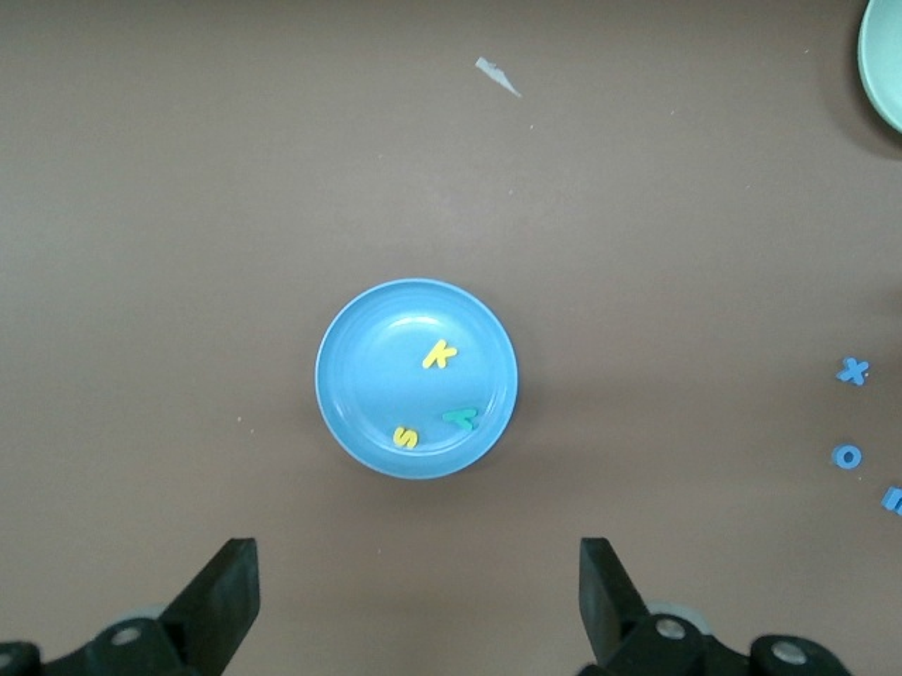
finger-to-blue plate at (415, 359) gap (cm): 38.8
